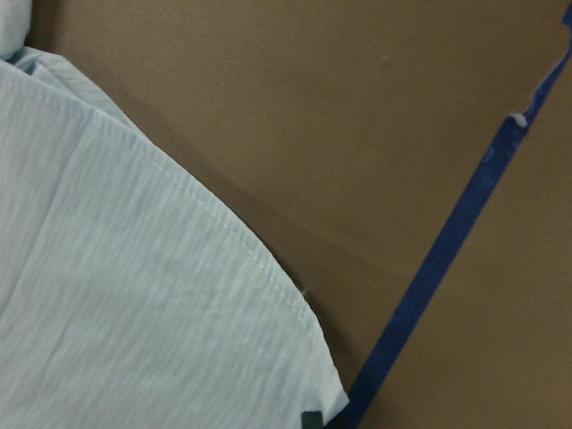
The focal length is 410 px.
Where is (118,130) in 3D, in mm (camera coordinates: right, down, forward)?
(-76, -37, 187)

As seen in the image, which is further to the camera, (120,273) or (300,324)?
(120,273)

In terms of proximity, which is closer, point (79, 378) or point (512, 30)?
point (512, 30)

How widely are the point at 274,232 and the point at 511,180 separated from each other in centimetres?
10.0

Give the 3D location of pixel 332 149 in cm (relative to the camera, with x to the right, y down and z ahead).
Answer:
(2.0, -2.7, 17.7)

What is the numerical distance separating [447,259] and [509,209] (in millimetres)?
32

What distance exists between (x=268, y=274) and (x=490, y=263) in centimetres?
9.1

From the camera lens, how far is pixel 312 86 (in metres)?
0.18

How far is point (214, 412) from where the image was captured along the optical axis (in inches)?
6.83

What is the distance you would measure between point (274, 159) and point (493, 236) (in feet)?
0.32

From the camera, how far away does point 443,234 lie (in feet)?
0.56

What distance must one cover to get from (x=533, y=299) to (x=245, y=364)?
0.392ft

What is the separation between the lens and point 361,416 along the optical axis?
6.87 inches

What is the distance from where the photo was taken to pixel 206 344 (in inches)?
7.03

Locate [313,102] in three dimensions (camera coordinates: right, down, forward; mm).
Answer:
(11, -48, 179)

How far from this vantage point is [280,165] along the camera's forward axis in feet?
0.59

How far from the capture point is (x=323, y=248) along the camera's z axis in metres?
0.18

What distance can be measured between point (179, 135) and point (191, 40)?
43 millimetres

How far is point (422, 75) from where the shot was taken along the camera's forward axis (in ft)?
0.57

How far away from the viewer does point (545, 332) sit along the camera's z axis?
165mm
